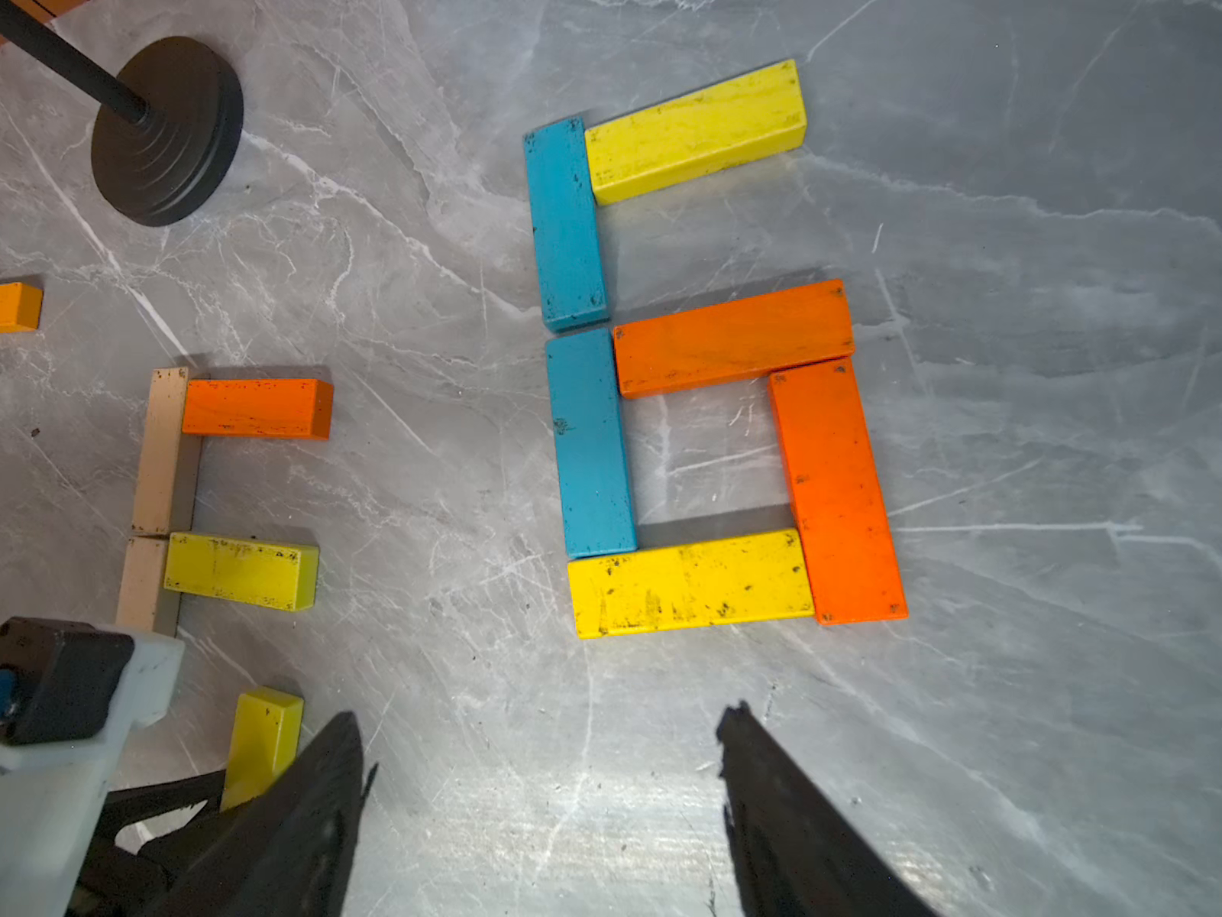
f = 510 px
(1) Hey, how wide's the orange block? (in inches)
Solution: 1.2
